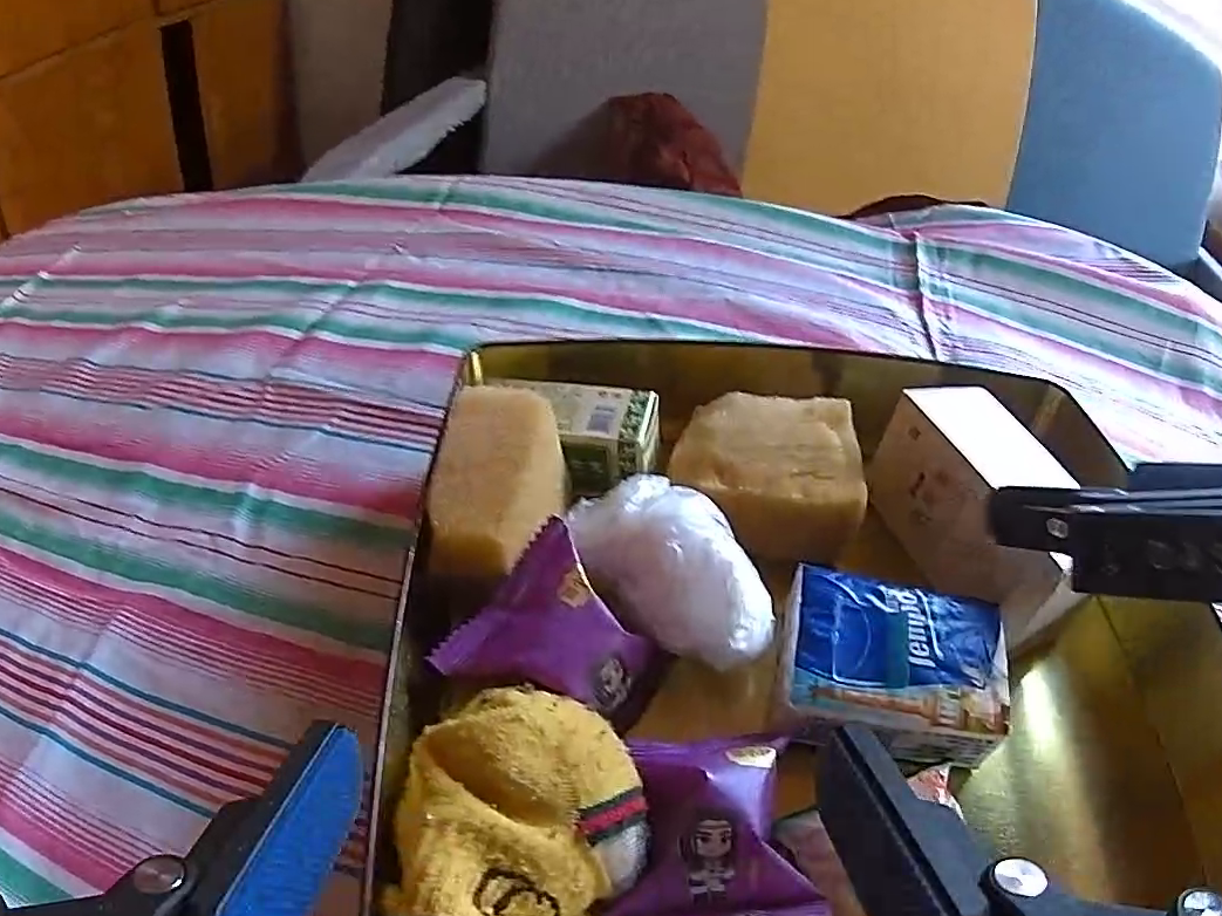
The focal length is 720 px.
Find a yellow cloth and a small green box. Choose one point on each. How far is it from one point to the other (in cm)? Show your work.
Yellow cloth: pixel (510, 815), depth ≈ 14.9 cm
Small green box: pixel (609, 429), depth ≈ 25.8 cm
Offset in the image plane ≈ 10.2 cm
Depth offset = 25.8 − 14.9 = 10.9 cm
Total distance = √(offset in the image plane² + depth offset²) = √(10.2² + 10.9²) = 14.9 cm
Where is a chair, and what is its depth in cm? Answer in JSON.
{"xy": [885, 54], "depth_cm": 74.9}
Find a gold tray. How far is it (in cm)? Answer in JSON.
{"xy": [1142, 768], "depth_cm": 20.4}
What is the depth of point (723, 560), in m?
0.210
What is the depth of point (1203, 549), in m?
0.116
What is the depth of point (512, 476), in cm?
21.5
